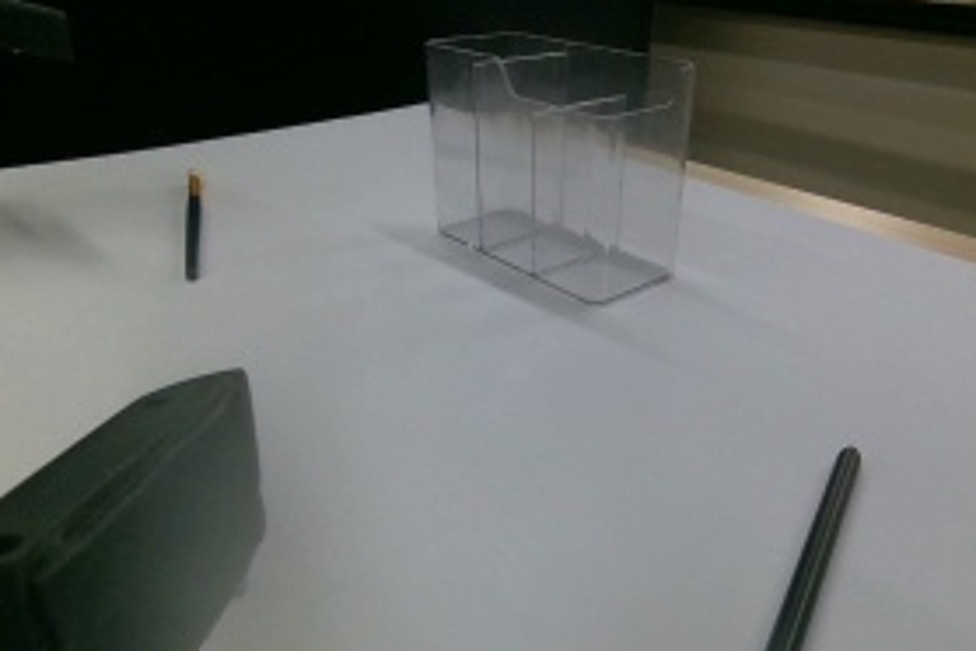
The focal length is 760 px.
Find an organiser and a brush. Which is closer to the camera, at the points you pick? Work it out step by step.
Organiser: at (564, 162), depth ≈ 32.3 cm
Brush: at (799, 603), depth ≈ 18.8 cm
Comparison: 18.8 < 32.3
Closer to the camera: brush
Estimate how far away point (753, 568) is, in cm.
20.3
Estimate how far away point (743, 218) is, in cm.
44.6
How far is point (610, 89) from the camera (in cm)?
36.5
